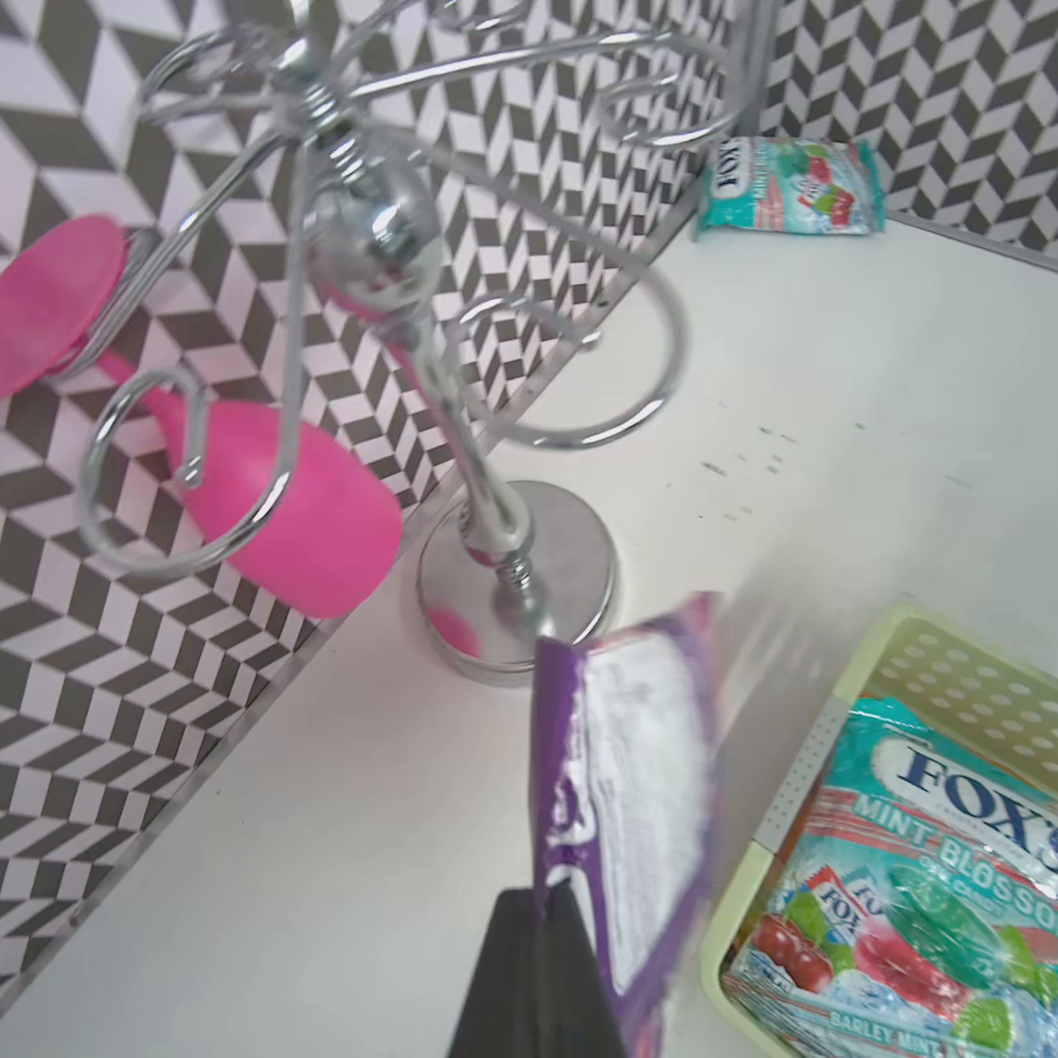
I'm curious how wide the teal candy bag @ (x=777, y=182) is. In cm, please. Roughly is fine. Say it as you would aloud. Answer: Nine centimetres
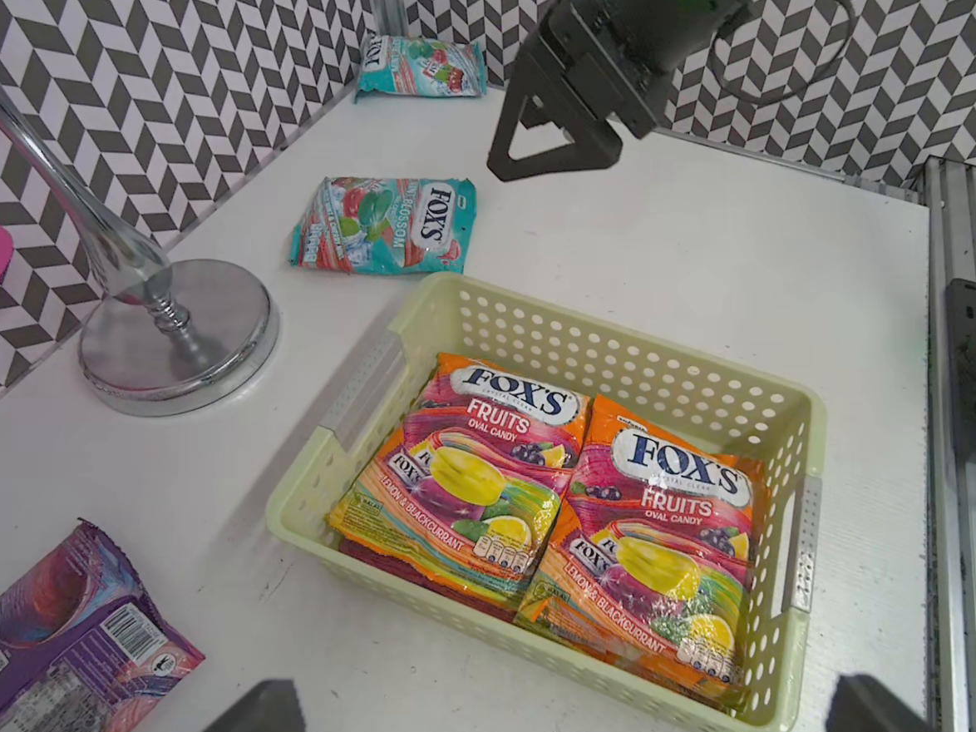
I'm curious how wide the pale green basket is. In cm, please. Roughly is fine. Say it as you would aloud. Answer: Twenty-nine centimetres
